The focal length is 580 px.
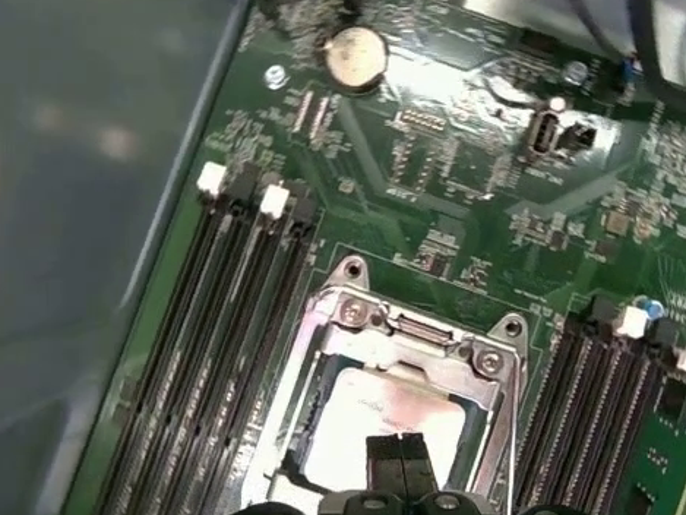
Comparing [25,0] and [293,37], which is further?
[293,37]

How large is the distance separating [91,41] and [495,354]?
14.1cm

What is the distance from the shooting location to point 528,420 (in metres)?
0.187

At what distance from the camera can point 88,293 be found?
162 millimetres

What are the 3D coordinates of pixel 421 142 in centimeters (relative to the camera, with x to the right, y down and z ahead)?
(2.6, -3.8, 19.2)

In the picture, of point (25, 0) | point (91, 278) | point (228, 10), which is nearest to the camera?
point (25, 0)

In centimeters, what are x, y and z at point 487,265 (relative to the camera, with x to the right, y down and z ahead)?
(4.8, 0.3, 19.1)

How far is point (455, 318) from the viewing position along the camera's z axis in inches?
7.53

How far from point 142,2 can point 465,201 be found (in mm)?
112

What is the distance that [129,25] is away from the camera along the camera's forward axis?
132 mm

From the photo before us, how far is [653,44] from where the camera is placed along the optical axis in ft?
0.510

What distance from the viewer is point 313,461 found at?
18.5 cm

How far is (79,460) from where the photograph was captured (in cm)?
19.6

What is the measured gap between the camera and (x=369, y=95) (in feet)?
0.632

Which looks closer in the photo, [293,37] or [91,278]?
[91,278]

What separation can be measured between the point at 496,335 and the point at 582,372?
0.099ft

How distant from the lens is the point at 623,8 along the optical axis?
0.661 ft

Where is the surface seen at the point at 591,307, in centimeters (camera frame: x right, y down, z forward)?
(7.5, 1.5, 17.2)

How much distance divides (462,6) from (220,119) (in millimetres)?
97

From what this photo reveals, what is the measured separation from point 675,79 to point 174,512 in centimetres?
22.8

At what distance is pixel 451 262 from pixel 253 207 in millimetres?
67

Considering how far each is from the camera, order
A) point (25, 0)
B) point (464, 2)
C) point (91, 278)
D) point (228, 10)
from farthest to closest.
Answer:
point (464, 2) → point (228, 10) → point (91, 278) → point (25, 0)

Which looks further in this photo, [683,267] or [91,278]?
[683,267]
